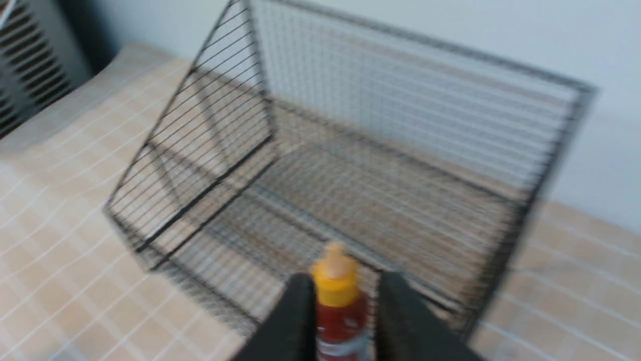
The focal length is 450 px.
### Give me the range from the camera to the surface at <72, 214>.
0.640 meters

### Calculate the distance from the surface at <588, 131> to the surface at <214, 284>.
0.449 meters

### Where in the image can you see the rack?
<400, 100>

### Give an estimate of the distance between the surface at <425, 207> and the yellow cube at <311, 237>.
This image doesn't seem to have a yellow cube in it.

